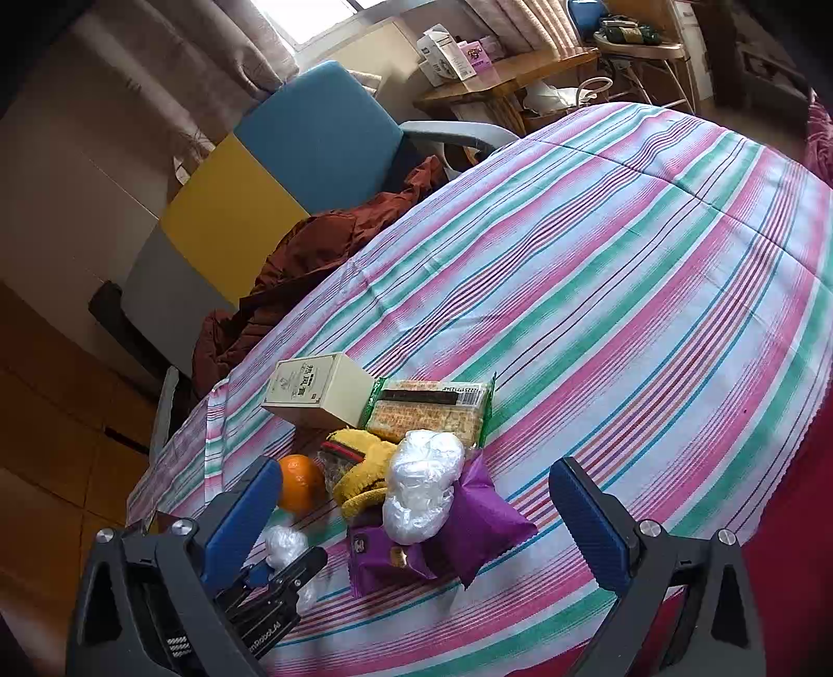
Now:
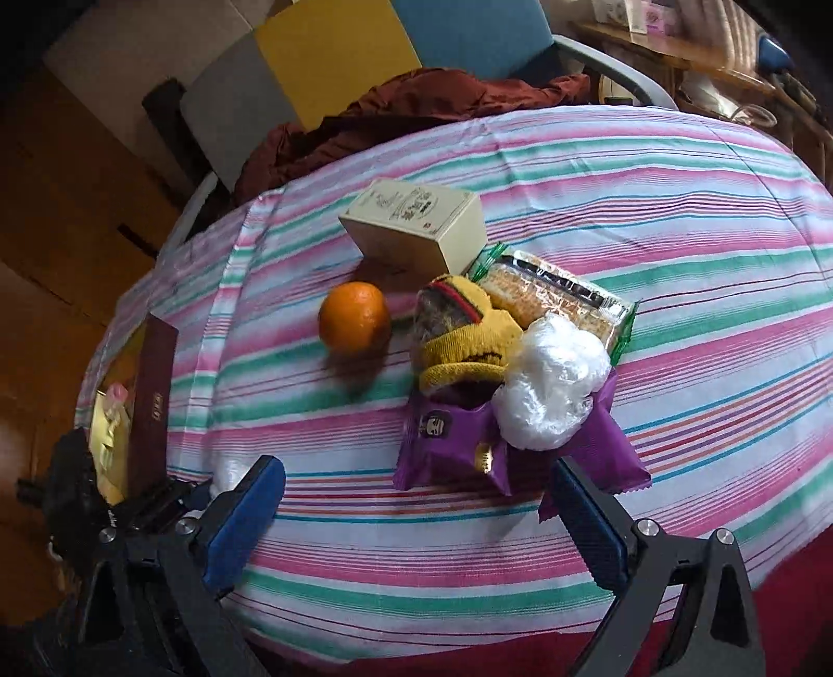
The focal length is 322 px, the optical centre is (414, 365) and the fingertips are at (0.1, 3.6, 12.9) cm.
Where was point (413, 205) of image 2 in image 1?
[303, 381]
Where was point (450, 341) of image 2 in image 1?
[347, 483]
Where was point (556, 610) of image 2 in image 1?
[520, 654]
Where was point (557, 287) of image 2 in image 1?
[422, 402]
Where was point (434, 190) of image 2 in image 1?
[314, 361]
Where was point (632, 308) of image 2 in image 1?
[489, 385]
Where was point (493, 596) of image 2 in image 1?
[461, 656]
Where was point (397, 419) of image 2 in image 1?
[345, 547]
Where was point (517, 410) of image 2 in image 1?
[390, 519]
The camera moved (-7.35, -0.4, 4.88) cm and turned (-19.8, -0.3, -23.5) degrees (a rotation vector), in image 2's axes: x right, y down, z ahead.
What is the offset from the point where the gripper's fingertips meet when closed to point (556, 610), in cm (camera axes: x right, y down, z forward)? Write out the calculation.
Match in image 1: (520, 654)
Lens distortion: too large to triangulate
Depth by eye ≈ 11.9 cm
Right of the camera ≈ 7.4 cm
Down from the camera ≈ 12.9 cm
From the fingertips = (right, down, depth) - fingertips = (7.4, 12.9, 11.9) - (0.1, 3.6, 12.9) = (7.3, 9.3, -1.0) cm
Between the fingers? no
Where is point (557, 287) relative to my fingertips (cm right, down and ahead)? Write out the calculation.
Match in image 1: (422, 402)
Lens distortion: too large to triangulate
Depth by eye ≈ 17.3 cm
Right of the camera ≈ 8.4 cm
Down from the camera ≈ -4.6 cm
From the fingertips = (right, down, depth) - fingertips = (8.4, -4.6, 17.3) - (0.1, 3.6, 12.9) = (8.3, -8.2, 4.4) cm
Between the fingers? no
